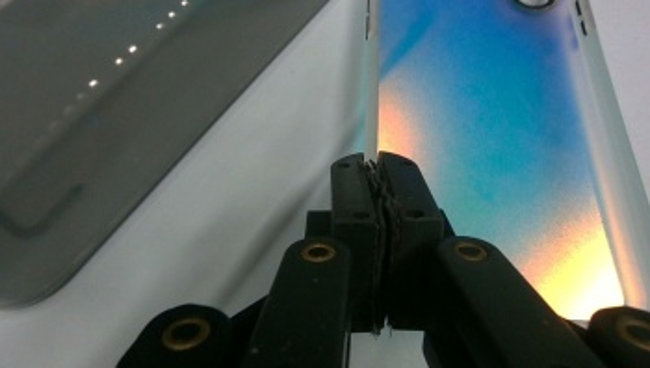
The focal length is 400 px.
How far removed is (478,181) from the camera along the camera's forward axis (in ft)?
0.381

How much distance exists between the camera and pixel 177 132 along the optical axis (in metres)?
0.139

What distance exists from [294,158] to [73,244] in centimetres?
7.4

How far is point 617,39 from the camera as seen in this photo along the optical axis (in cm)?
15.1

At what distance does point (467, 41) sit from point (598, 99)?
5.0cm

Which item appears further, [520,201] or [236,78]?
[236,78]

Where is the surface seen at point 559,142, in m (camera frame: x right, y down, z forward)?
(0.073, -0.013, 0.123)

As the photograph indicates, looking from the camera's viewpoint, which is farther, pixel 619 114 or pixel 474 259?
pixel 619 114

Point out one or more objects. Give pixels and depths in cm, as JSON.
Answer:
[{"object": "phone case", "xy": [496, 138], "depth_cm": 12.4}]

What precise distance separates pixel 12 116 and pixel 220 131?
74mm

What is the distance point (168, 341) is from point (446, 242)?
0.049 metres

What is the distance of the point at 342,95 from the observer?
0.143 m

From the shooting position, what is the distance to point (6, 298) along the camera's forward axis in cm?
12.1

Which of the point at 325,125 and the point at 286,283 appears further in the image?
the point at 325,125

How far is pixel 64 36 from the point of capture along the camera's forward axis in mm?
153

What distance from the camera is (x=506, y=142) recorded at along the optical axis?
0.123m

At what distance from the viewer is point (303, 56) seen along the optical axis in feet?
0.488

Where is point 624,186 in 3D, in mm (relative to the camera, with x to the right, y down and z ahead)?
(92, 1, 121)
